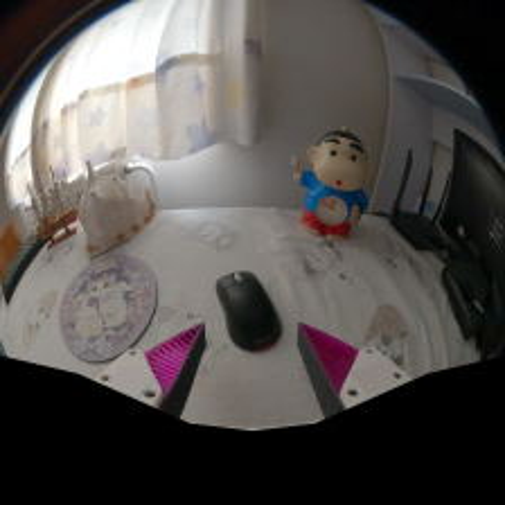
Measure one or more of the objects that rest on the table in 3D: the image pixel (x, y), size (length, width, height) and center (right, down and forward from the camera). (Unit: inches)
1. black computer mouse: [253, 323]; [4.3, 2.5, 1.2]; [-0.4, 2.9, 9.8] in

